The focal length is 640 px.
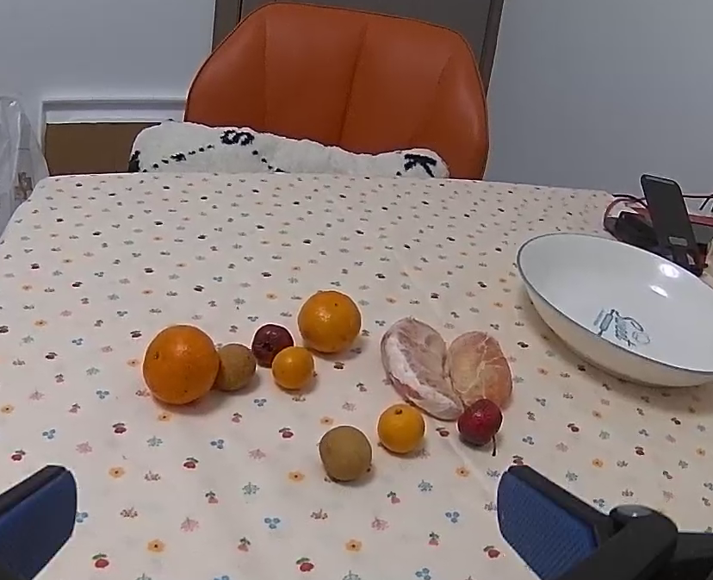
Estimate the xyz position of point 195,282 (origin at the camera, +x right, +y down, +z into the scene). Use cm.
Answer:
(-11.6, -0.6, 45.6)

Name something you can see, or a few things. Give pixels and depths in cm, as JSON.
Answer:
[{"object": "table", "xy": [211, 261], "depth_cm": 48.9}, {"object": "peeled pomelo", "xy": [435, 366], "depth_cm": 39.1}, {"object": "chair", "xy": [340, 89], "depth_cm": 101.0}, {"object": "red fruit", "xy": [480, 422], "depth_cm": 33.9}, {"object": "white bowl", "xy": [633, 308], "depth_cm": 51.9}, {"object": "large orange", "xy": [181, 364], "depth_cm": 32.1}]

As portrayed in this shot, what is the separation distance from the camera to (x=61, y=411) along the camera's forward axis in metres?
0.314

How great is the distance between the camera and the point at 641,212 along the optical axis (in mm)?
786

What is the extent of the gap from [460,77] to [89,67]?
46.63 inches

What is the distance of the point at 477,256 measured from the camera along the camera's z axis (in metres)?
0.564

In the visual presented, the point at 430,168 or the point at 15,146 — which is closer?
the point at 430,168

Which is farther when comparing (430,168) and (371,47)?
(371,47)

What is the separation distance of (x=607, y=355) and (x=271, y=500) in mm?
244

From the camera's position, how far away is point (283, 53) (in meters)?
0.985

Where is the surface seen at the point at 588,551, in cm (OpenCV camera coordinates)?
(4.0, 4.3, 9.6)

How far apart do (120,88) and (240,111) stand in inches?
36.24

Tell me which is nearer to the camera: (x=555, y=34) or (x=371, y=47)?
(x=371, y=47)

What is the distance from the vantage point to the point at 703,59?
1.164 m

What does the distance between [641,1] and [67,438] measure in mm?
1526

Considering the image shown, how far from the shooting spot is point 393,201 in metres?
0.657

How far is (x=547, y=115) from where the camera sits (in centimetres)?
172.1

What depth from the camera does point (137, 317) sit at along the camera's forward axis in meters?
0.404
